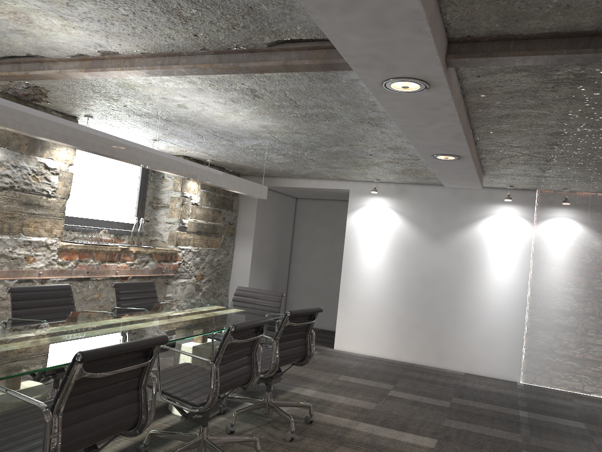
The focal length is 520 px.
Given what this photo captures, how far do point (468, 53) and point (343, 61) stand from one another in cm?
52

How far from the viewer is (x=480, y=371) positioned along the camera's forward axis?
5.93 metres

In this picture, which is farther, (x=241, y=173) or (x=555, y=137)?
(x=241, y=173)

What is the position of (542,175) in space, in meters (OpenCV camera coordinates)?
(2.28, -0.47, 4.93)

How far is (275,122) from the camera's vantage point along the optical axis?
386cm

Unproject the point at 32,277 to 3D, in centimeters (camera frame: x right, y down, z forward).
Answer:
(-214, 41, 414)

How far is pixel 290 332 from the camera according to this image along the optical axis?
11.6 feet

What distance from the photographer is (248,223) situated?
23.5 feet

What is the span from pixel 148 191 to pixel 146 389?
4.12 metres

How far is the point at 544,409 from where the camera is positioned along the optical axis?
8.65 feet

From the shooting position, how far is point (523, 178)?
17.0 ft

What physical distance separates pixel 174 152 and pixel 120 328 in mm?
3327

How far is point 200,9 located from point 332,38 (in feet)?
1.89

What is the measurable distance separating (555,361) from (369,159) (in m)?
3.01

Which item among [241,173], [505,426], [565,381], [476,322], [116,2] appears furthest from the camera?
[241,173]

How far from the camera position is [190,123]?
13.9 feet

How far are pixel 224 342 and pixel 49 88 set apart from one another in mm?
2243

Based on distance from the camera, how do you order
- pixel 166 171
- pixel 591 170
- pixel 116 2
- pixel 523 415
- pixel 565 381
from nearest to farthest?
pixel 591 170 → pixel 565 381 → pixel 116 2 → pixel 166 171 → pixel 523 415

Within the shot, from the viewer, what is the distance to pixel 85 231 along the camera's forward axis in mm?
4776

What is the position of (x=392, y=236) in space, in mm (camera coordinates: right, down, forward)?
(1124, 134, 6413)

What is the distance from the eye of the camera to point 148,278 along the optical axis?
5.52 m

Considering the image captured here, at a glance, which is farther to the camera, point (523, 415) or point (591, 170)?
point (523, 415)

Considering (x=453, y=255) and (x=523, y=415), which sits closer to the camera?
(x=523, y=415)
